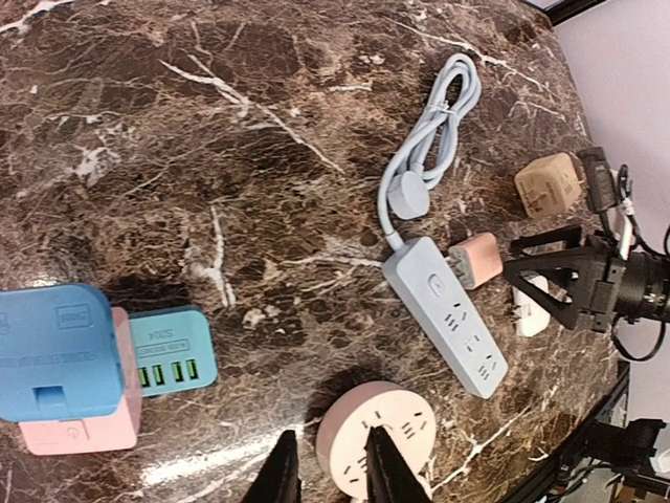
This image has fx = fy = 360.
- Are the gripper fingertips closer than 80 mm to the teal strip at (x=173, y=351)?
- No.
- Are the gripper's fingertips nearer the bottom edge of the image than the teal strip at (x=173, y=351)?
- Yes.
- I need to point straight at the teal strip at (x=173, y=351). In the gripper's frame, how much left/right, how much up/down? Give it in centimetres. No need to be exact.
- Left: 9 cm, then down: 5 cm.
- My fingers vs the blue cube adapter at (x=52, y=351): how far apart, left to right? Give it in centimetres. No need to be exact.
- Left: 11 cm.
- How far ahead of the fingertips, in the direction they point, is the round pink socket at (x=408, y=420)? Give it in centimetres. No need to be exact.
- 12 cm.
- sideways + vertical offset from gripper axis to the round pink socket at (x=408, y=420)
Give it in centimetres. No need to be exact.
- Right: 6 cm, then down: 14 cm.
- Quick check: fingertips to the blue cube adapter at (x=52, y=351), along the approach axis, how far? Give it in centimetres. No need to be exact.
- 2 cm.
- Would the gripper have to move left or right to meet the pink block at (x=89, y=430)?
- Left.
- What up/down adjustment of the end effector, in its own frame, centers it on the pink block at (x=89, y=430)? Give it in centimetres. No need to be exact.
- Down: 4 cm.
